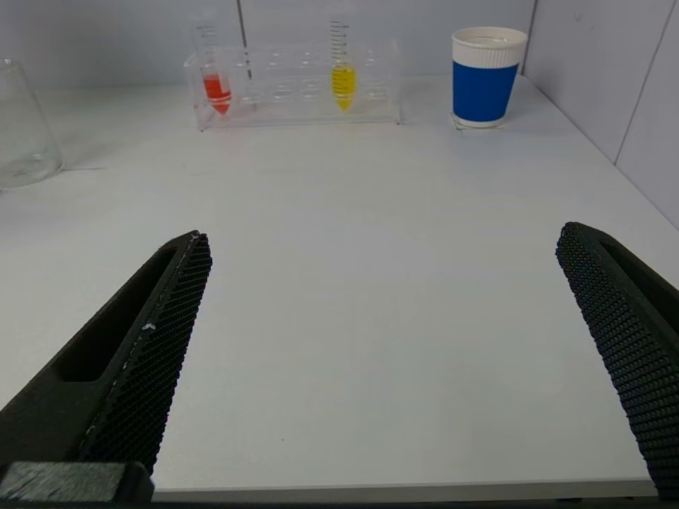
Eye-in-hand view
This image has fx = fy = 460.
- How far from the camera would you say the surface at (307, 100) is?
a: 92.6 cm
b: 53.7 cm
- b
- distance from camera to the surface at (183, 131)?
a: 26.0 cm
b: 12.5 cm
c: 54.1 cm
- c
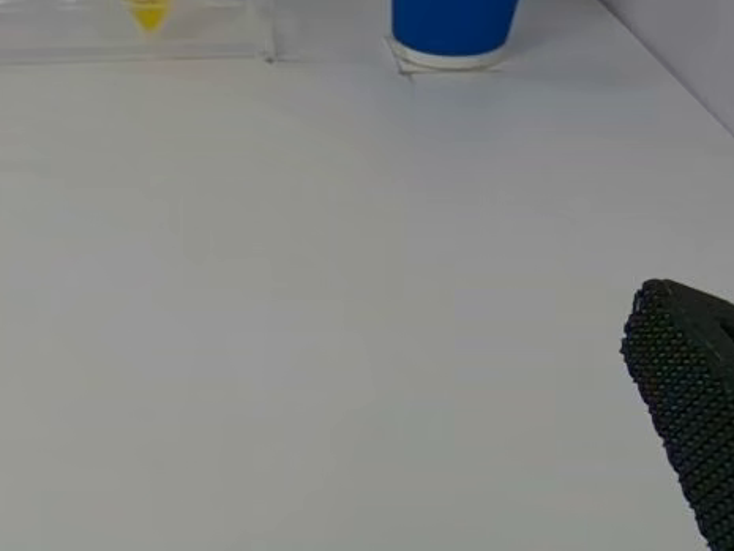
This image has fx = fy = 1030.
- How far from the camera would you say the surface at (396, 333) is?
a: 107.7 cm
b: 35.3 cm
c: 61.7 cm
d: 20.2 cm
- b
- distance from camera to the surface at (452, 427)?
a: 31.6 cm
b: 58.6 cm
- a
